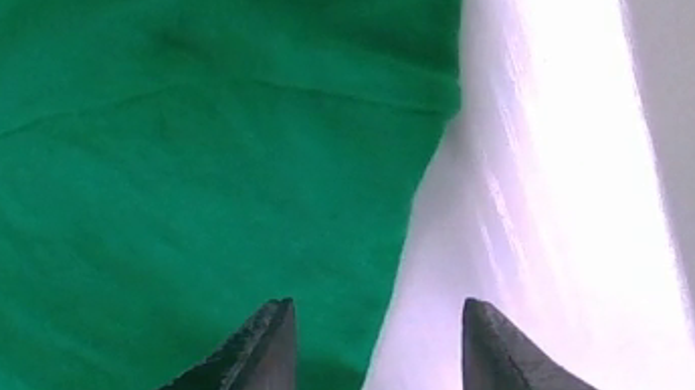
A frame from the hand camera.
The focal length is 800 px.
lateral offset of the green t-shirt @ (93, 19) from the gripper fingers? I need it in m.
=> Something like 0.063 metres left.
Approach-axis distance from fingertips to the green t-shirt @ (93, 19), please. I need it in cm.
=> 6.5 centimetres or so.
